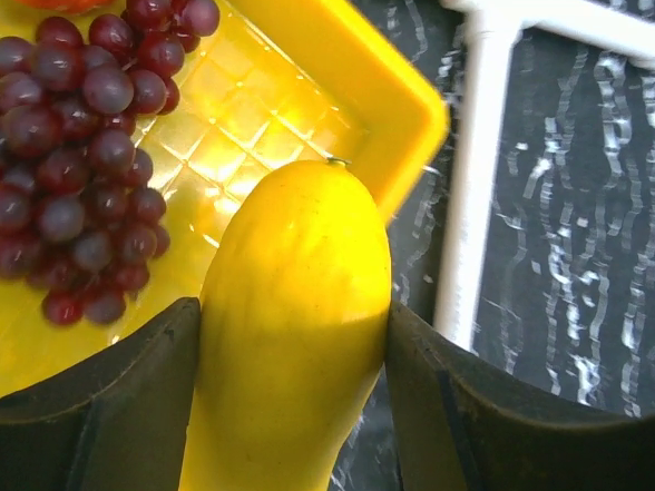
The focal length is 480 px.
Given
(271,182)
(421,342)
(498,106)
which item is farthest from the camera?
(498,106)

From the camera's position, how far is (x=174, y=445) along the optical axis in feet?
0.36

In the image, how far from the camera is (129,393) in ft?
0.27

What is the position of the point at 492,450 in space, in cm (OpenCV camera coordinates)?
(2.2, 2.8, 6.5)

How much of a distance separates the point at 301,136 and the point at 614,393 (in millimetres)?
371

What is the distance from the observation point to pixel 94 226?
0.21 meters

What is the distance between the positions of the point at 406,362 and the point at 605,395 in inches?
16.16

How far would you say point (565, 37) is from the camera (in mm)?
377

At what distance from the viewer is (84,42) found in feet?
0.67

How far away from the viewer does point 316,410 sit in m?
0.12

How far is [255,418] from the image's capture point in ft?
0.41

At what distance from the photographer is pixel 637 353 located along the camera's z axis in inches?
17.78

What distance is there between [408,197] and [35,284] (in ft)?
0.75

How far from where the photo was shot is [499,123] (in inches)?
12.81

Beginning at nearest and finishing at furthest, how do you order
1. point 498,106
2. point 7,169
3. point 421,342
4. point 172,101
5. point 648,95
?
point 421,342, point 7,169, point 172,101, point 498,106, point 648,95

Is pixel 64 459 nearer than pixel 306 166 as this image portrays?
Yes

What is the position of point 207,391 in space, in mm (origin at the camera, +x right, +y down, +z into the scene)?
(-33, 40, 130)

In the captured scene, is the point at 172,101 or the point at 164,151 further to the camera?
the point at 164,151

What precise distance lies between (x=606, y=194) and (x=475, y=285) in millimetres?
171

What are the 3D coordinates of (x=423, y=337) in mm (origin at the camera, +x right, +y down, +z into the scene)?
(22, 21, 111)

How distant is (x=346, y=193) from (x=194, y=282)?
0.541 feet

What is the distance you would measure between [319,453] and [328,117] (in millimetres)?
214
